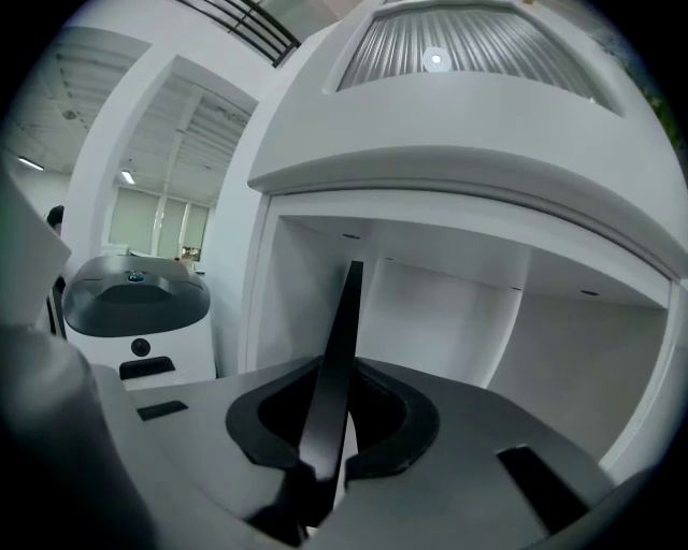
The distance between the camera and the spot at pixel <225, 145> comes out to 166.6 cm.
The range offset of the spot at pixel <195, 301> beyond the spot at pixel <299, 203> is 29.8 cm.
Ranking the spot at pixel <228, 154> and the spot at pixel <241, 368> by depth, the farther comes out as the spot at pixel <228, 154>.
